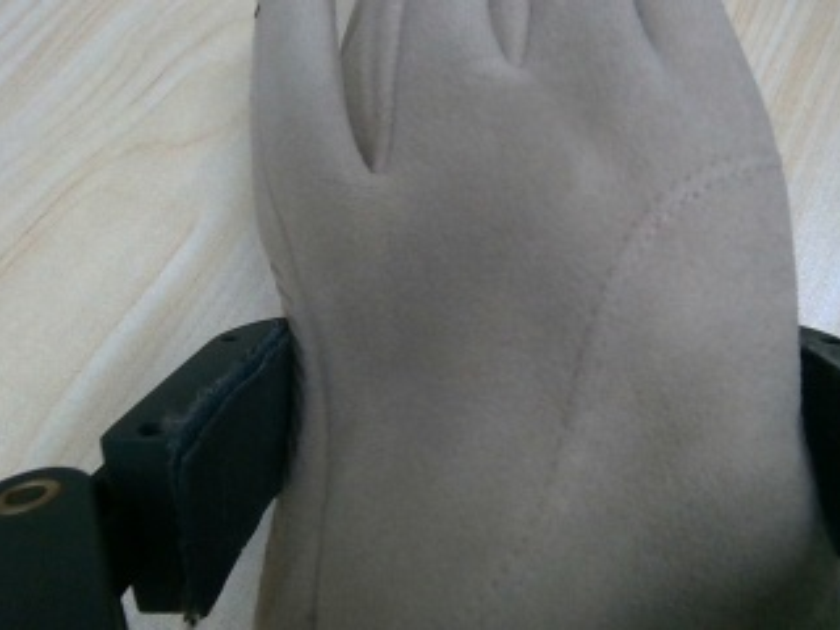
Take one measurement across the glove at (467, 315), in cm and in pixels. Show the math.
Real size ≈ 7.7 cm
Edges: (290, 315), (796, 315)
Apparent size = 796 - 290 = 506 px
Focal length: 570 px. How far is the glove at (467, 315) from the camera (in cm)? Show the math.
Depth = focal length · real size / apparent size = 570 · 7.7 / 506 = 8.7 cm
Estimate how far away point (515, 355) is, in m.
0.08
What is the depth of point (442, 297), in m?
0.08
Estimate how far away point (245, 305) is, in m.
0.11
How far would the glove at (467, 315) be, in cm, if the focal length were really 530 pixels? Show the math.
Depth = focal length · real size / apparent size = 530 · 7.7 / 506 = 8.1 cm
